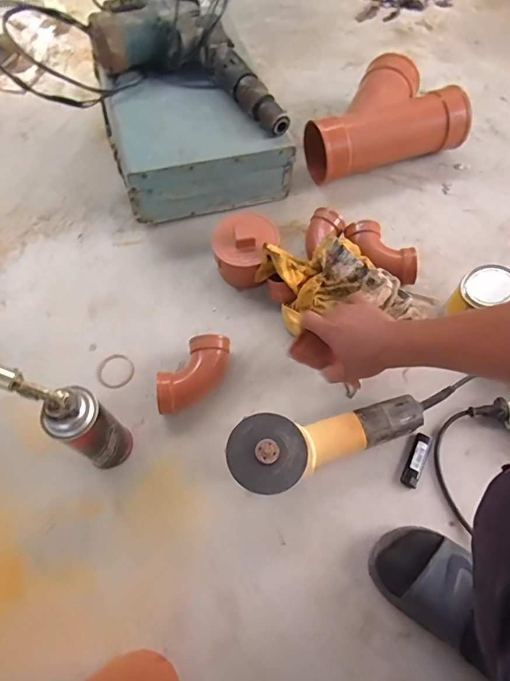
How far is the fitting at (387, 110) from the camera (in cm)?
88.2
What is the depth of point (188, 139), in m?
0.78
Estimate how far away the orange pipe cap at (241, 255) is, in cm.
75.1
